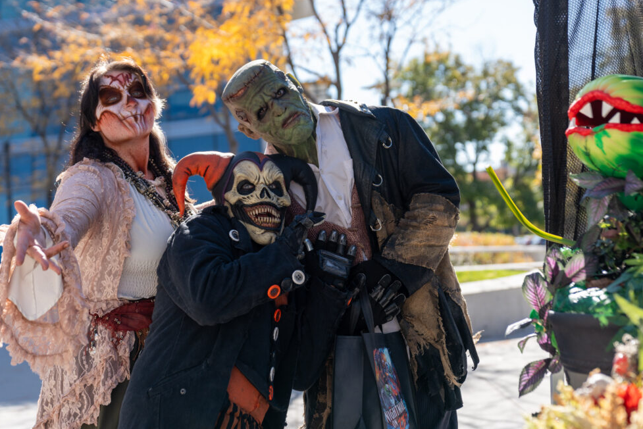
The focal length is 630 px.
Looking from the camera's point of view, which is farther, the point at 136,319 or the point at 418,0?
the point at 418,0

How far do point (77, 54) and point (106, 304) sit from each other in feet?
26.1

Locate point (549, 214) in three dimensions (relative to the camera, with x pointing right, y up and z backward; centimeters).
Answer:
(80, 0, -218)

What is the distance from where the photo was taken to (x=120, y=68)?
2757mm

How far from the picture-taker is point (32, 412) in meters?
5.02

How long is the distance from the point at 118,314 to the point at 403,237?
1.16 m

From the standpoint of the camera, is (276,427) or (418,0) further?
(418,0)

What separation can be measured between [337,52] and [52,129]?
17.5m

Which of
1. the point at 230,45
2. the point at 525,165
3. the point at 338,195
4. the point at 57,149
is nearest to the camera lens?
the point at 338,195

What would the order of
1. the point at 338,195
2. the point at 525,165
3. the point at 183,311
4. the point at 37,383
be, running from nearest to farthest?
the point at 183,311, the point at 338,195, the point at 37,383, the point at 525,165

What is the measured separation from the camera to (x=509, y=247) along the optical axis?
16382mm

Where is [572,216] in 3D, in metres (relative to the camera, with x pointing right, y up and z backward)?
(0.84, -0.01, -2.10)

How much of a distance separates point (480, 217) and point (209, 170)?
41.1 metres

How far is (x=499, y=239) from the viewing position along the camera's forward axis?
18.5 metres

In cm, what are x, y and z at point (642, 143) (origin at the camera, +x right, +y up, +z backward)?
(71, 16, -139)

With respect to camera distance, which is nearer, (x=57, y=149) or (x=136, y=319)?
(x=136, y=319)

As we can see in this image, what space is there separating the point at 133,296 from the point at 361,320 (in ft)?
3.10

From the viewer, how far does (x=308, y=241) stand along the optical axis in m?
2.07

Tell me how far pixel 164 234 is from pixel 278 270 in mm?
878

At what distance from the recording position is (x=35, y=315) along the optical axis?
2.12 metres

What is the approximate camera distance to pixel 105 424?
8.01 feet

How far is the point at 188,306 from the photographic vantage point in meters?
1.82

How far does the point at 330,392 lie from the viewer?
2179 mm
